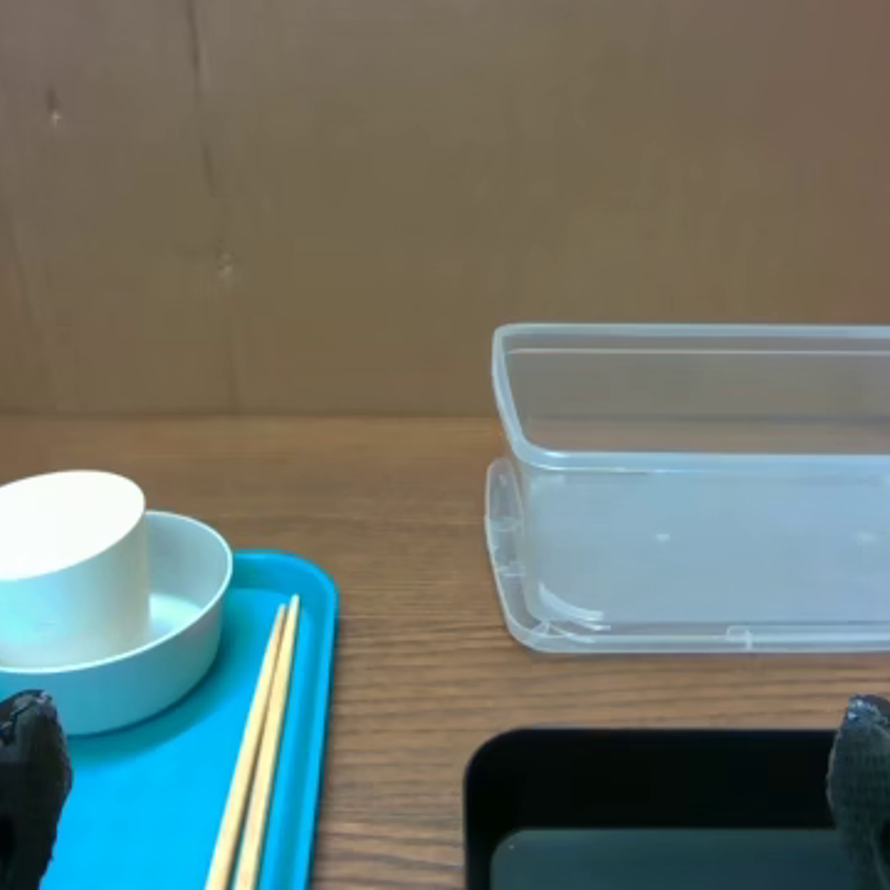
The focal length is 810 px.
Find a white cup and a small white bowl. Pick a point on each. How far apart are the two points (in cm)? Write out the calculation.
White cup: pixel (38, 547), depth ≈ 31.3 cm
Small white bowl: pixel (114, 690), depth ≈ 32.2 cm
Difference in the image plane ≈ 6.5 cm
Depth difference = 32.2 - 31.3 = 0.9 cm
Total distance = sqrt(difference in the image plane^2 + depth difference^2) = sqrt(6.5^2 + 0.9^2) = 6.6 cm
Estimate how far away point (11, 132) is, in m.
0.546
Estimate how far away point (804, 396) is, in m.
0.514
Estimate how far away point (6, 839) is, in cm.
8.3
